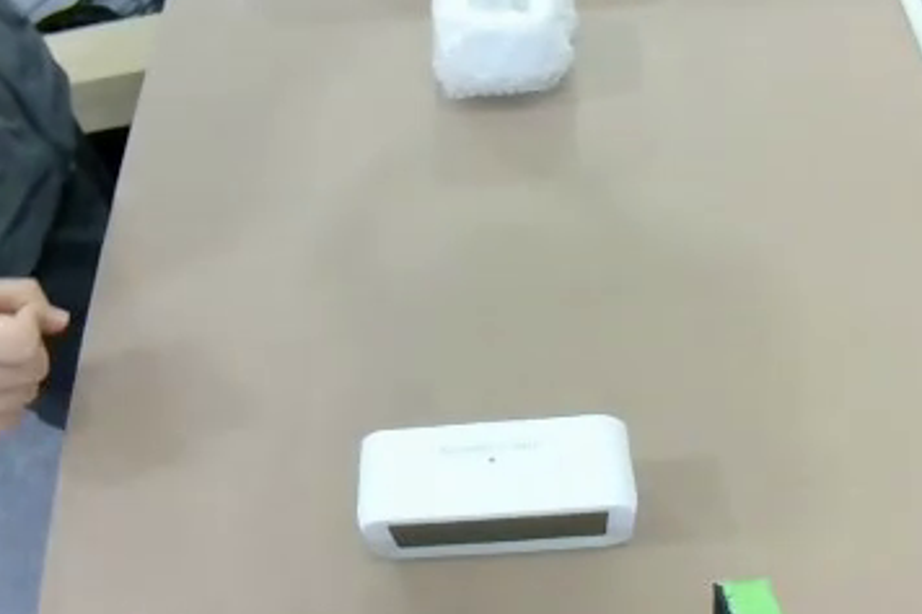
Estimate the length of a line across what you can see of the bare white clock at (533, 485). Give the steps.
True size ≈ 13.1 cm
Opposite edges: (359, 497), (633, 479)
Apparent size = sqrt((633 - 359)^2 + (497 - 479)^2) = 275 px
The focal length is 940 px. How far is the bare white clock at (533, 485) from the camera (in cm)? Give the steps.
Depth = focal length * true size / apparent size = 940 * 13.1 / 275 = 44.8 cm
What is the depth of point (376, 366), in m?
0.56
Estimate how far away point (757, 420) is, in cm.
51.6
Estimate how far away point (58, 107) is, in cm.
77.5
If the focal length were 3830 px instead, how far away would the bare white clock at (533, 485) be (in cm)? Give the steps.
Depth = focal length * true size / apparent size = 3830 * 13.1 / 275 = 182.4 cm
